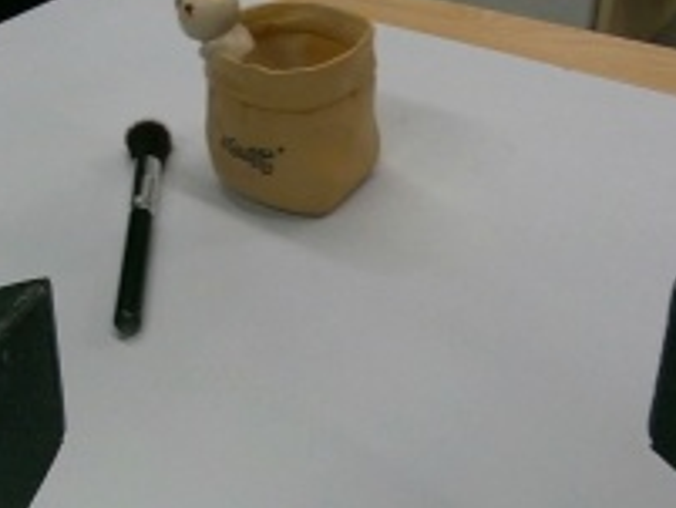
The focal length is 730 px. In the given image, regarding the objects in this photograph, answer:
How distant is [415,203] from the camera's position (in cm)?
35.4

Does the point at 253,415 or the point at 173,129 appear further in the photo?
the point at 173,129

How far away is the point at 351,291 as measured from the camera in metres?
0.311

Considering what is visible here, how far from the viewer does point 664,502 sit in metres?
0.230

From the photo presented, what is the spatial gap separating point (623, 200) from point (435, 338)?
12.4cm

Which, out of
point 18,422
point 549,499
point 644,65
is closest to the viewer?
point 18,422

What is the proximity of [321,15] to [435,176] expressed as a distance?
3.77 inches

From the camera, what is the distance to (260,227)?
0.346 m

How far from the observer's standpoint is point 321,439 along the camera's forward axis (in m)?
0.255

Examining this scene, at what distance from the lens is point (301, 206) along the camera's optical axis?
0.343 meters

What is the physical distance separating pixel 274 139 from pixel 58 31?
31.2cm

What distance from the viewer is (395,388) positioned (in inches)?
10.60

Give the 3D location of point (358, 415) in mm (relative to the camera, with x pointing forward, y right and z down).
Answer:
(261, 7, 58)

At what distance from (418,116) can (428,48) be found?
0.082 meters

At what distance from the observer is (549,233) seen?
33.1 centimetres

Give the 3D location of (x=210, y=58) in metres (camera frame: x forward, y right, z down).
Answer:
(0.320, -0.057, -0.086)

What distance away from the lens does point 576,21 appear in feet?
4.924

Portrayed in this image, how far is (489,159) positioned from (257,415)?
0.188m

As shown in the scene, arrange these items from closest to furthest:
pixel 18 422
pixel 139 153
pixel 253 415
1. pixel 18 422
2. pixel 253 415
3. pixel 139 153

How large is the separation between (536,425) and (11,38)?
1.574 ft

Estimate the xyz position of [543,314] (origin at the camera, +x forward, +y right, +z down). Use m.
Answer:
(0.293, 0.080, 0.024)

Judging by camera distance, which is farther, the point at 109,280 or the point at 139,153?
the point at 139,153

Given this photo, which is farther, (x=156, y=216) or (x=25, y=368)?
(x=156, y=216)
